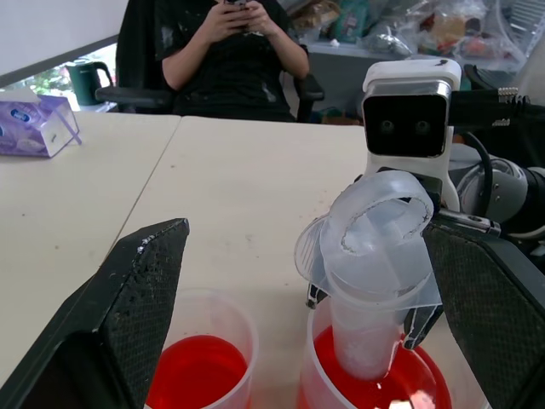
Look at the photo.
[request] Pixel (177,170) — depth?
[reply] 48.6 centimetres, roughly.
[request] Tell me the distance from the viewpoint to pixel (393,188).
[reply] 10.8 centimetres, roughly.
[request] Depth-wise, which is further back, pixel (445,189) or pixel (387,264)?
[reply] Pixel (445,189) is further.
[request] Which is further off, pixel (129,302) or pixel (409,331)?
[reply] Pixel (409,331), it's more distant.
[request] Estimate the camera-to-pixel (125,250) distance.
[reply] It's roughly 7.3 centimetres from the lens.
